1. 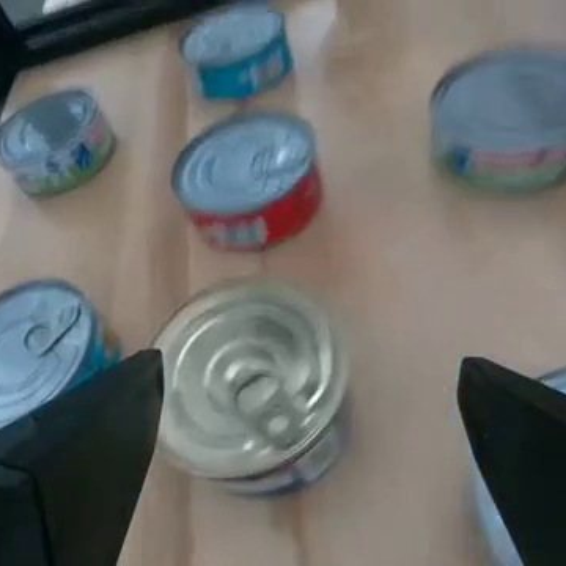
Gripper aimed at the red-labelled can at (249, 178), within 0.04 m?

yep

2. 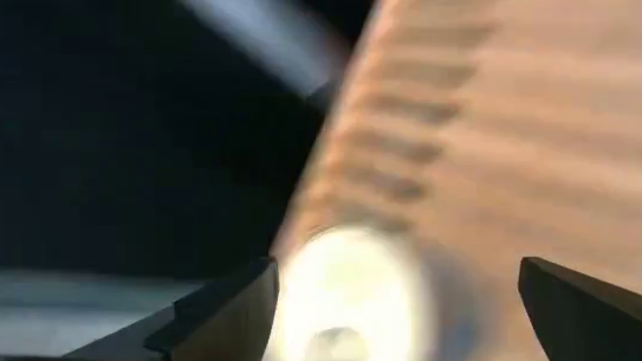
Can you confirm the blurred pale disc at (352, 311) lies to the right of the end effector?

nope

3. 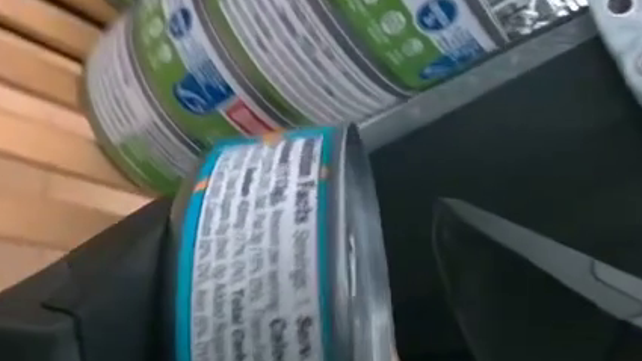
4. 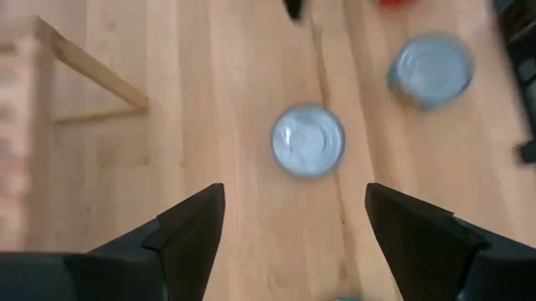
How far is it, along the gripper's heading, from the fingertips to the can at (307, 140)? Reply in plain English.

0.203 m more.

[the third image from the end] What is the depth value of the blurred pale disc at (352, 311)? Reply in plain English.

It's about 0.145 m away.

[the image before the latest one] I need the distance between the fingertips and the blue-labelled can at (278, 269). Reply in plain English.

Distance is 0.030 m.

